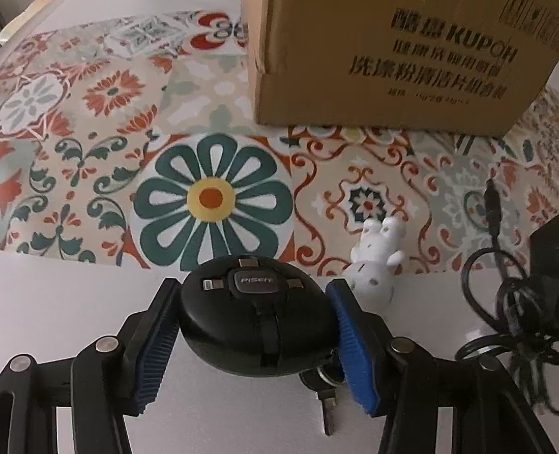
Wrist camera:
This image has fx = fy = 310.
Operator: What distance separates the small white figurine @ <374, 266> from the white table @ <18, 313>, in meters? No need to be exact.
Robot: around 0.19 meters
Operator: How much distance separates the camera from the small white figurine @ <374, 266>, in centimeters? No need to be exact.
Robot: around 14 centimeters
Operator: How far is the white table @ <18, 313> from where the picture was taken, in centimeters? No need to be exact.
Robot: around 13 centimeters
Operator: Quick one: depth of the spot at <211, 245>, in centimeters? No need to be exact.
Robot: around 16 centimeters
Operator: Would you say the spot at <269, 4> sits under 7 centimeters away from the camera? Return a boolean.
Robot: false
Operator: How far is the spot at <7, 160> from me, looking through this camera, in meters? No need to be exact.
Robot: around 0.17 meters
